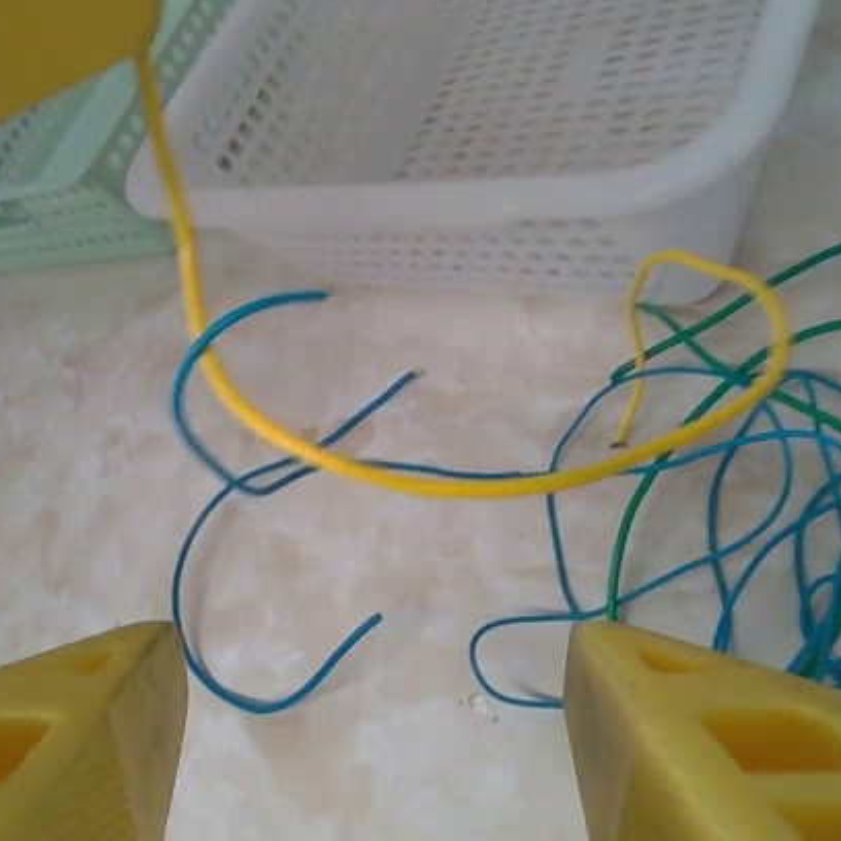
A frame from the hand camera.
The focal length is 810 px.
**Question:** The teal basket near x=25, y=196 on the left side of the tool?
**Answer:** yes

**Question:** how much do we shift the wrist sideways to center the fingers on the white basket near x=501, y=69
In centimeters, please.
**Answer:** right: 7.0 cm

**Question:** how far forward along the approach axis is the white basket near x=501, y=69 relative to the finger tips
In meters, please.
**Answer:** 0.379 m

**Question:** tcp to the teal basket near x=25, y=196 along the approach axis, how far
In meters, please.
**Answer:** 0.398 m

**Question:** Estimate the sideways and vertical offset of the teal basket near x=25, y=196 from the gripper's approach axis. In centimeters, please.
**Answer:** left: 20.1 cm; down: 5.0 cm

